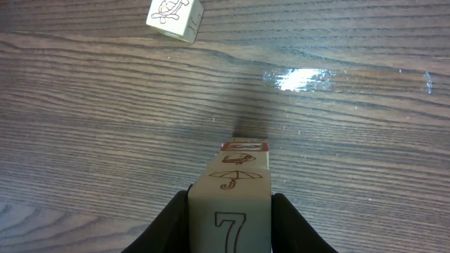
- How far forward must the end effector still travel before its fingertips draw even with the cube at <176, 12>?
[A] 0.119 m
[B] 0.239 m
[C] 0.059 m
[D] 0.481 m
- [A] 0.119 m
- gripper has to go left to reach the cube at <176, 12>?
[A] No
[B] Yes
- [B] Yes
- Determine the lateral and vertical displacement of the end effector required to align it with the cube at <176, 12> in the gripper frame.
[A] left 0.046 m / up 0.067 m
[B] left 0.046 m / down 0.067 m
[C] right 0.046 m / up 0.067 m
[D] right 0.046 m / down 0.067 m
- [A] left 0.046 m / up 0.067 m
